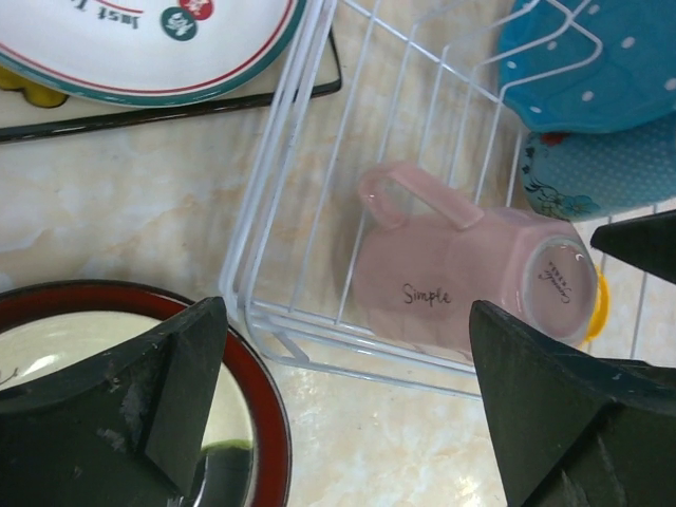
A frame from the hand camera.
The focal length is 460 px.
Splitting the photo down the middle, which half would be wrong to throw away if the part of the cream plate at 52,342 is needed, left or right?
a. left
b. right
a. left
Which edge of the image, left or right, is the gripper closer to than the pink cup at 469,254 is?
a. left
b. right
a. left
